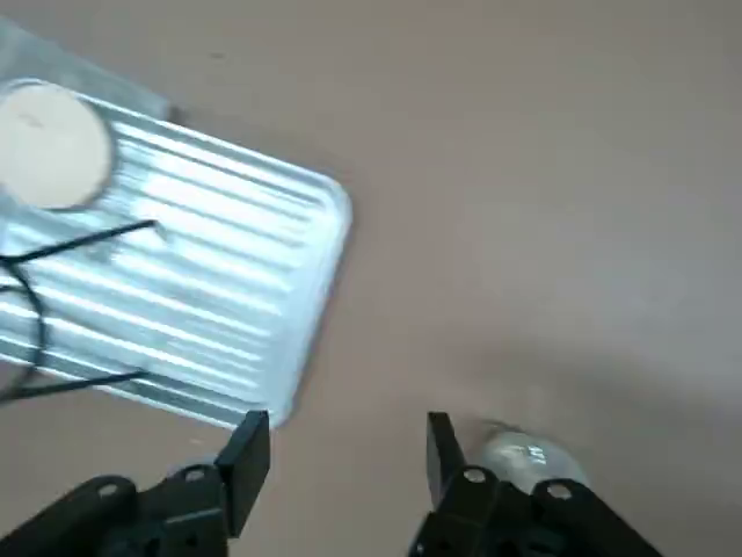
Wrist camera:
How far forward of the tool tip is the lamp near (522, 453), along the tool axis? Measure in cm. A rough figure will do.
18 cm

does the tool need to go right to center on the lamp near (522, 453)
yes

